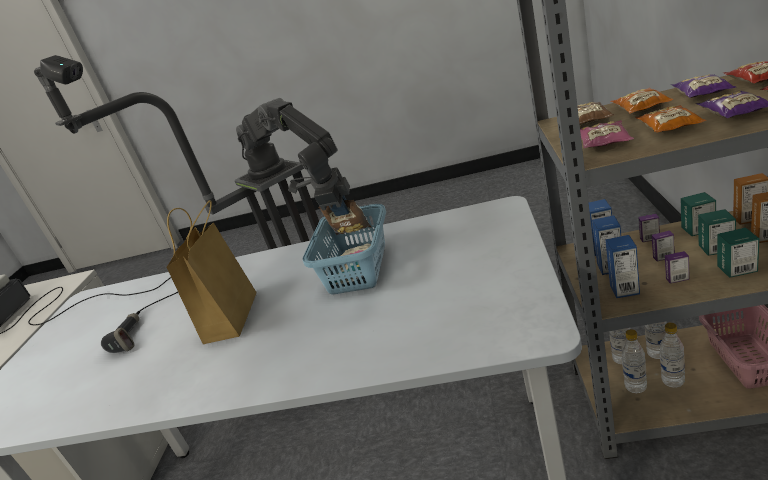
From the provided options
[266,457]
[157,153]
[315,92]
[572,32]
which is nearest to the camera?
[266,457]

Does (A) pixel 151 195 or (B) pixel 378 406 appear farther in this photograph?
(A) pixel 151 195

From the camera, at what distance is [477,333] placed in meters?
1.140

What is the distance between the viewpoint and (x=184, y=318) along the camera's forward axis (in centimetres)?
153.1

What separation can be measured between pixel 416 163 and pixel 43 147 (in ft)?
8.244

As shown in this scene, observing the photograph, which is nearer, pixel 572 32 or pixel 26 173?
pixel 572 32

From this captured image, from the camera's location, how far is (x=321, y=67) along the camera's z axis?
11.454ft

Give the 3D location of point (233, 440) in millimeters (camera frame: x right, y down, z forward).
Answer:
(-583, 776, 2156)

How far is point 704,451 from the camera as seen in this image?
1593mm

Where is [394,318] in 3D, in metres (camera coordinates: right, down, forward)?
(0.024, 0.178, 1.264)

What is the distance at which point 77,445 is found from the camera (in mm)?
1792

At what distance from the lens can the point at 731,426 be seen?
1.566 m

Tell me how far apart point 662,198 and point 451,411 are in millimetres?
1514

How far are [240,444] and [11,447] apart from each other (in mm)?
982

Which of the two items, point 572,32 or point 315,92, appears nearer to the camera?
point 572,32

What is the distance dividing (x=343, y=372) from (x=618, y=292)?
778 millimetres

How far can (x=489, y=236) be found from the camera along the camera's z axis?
4.813 feet

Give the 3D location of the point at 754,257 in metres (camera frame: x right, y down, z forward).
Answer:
(0.927, 0.044, 1.393)

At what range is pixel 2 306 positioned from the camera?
5.995 ft

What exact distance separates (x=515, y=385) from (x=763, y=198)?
3.234ft

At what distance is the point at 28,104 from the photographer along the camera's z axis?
11.839 feet

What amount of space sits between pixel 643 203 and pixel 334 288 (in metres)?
2.062

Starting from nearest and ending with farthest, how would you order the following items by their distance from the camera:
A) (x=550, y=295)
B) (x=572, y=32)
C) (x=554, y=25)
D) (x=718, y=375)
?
(x=554, y=25) < (x=550, y=295) < (x=718, y=375) < (x=572, y=32)
